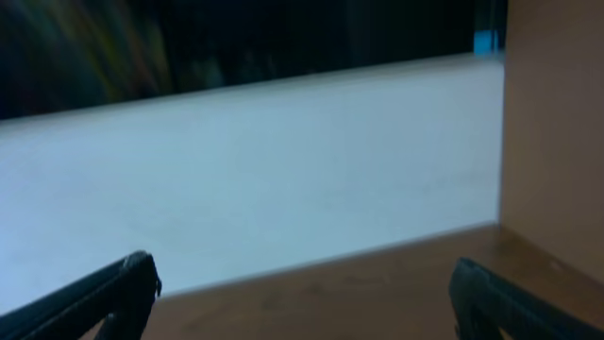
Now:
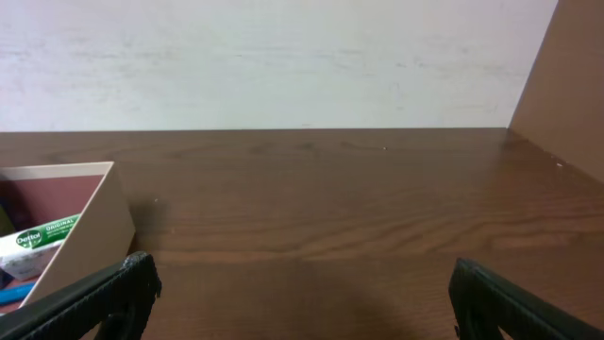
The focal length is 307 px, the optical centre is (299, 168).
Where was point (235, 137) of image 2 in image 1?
[243, 288]
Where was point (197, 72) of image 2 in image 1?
[201, 236]
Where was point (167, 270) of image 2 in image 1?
out of view
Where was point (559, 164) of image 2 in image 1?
[554, 265]
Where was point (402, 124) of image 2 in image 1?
[398, 241]
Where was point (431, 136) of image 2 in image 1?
[428, 250]
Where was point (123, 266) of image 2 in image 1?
on the gripper
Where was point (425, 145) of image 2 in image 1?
[424, 264]
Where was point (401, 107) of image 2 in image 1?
[393, 227]
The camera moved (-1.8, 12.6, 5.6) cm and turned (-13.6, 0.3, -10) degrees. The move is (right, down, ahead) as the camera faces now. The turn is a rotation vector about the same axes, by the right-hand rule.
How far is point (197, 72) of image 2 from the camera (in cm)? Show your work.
Match in image 1: (201, 236)
Lens distortion: small
With the camera's turn undone = (201, 236) rotated by (13.6, -0.3, 10) degrees = (197, 145)
Shift in y = 145 - 72 = 73 px
Pixels from centre = 145 - 168 = -23 px
Depth = (focal length * move down - pixels from centre * move ahead) / shift = (307 * 12.6 - (-23) * 5.6) / 73 = (3868.2 - (-128.8)) / 73 = 3997 / 73 = 54.8 cm
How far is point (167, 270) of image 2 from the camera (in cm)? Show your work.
Match in image 1: out of view, so can't triangulate
Estimated depth ~ 30.7 cm
